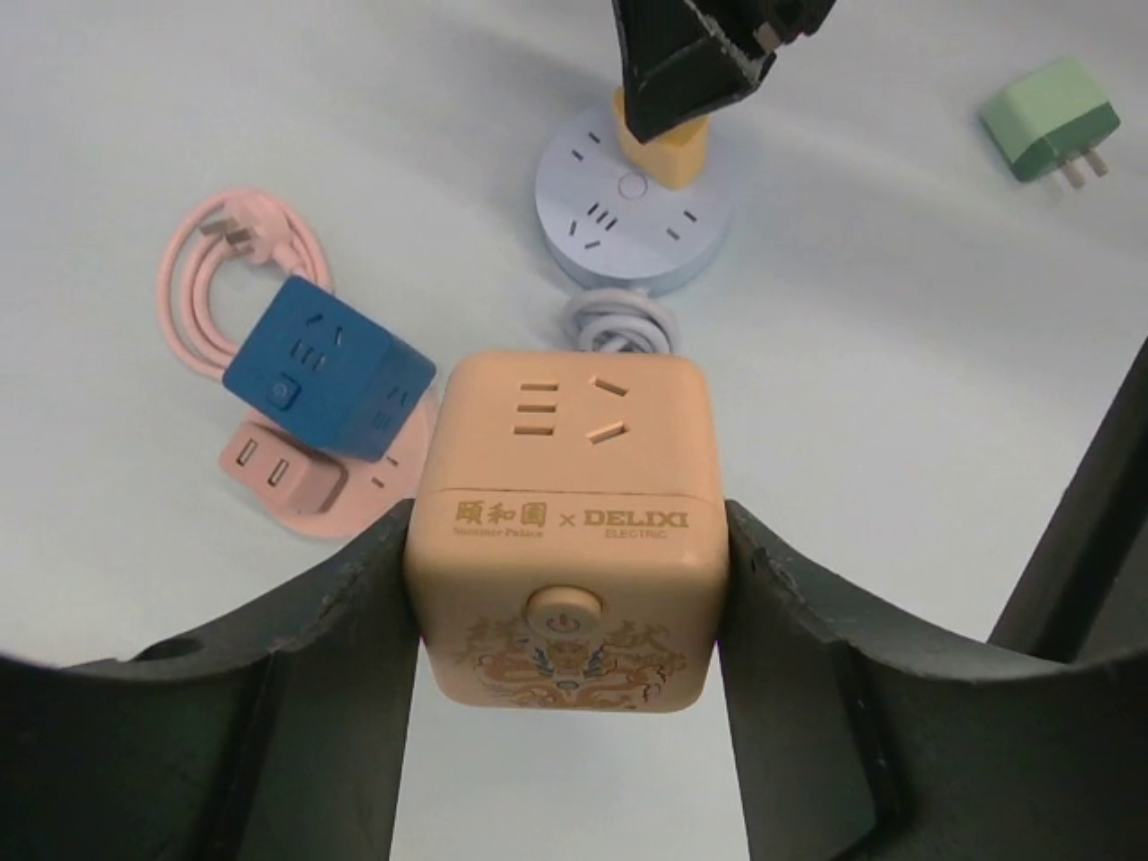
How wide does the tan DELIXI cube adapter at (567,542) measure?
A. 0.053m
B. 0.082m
A

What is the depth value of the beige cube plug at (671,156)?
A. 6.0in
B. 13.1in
B

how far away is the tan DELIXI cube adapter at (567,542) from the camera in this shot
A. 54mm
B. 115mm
B

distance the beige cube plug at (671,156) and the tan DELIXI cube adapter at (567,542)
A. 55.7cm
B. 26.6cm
B

